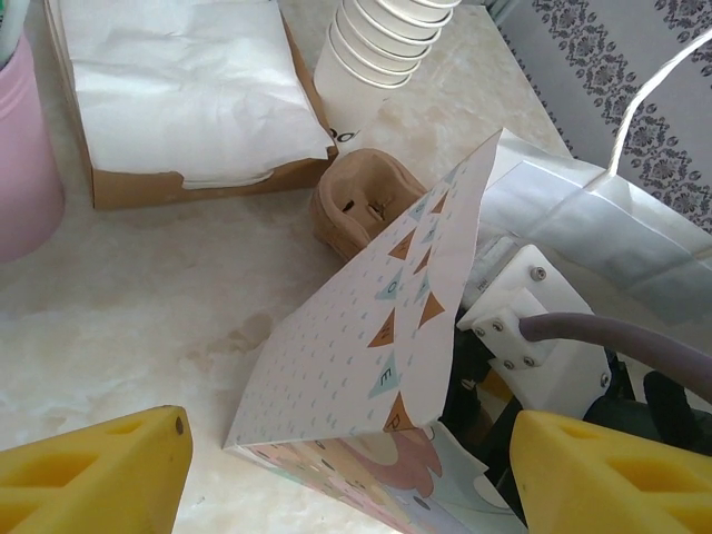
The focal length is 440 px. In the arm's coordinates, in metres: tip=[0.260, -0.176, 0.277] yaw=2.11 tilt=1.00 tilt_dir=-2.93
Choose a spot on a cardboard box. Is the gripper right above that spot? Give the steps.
Cardboard box: pixel (115, 189)
Where the gripper would land: (183, 471)
Error right in the image ≈ -0.086 m
Error up in the image ≈ 0.190 m
Image right, in the arm's axes = (cos(yaw), sin(yaw)) = (cos(2.11), sin(2.11)) = (-0.513, 0.858)
Image up, in the arm's axes = (-sin(yaw), cos(yaw)) = (-0.858, -0.513)
Move = error right × image right + error up × image up = -0.086 × (-0.513, 0.858) + 0.190 × (-0.858, -0.513) = (-0.119, -0.171) m
Target = tip + move = (0.260, -0.176) + (-0.119, -0.171) = (0.141, -0.347) m
Distance to move = √((-0.119)² + (-0.171)²) = 0.208 m
Lined up (within 0.02 m)? 0.208 ≥ 0.02, so no
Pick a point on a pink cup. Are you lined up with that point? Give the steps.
Pink cup: pixel (30, 186)
Where the gripper would land: (183, 471)
Error right in the image ≈ -0.128 m
Error up in the image ≈ 0.157 m
Image right, in the arm's axes = (cos(yaw), sin(yaw)) = (cos(2.11), sin(2.11)) = (-0.513, 0.858)
Image up, in the arm's axes = (-sin(yaw), cos(yaw)) = (-0.858, -0.513)
Move = error right × image right + error up × image up = -0.128 × (-0.513, 0.858) + 0.157 × (-0.858, -0.513) = (-0.069, -0.190) m
Target = tip + move = (0.260, -0.176) + (-0.069, -0.190) = (0.191, -0.366) m
Distance to move = √((-0.069)² + (-0.190)²) = 0.202 m
Lined up (within 0.02 m)? 0.202 ≥ 0.02, so no
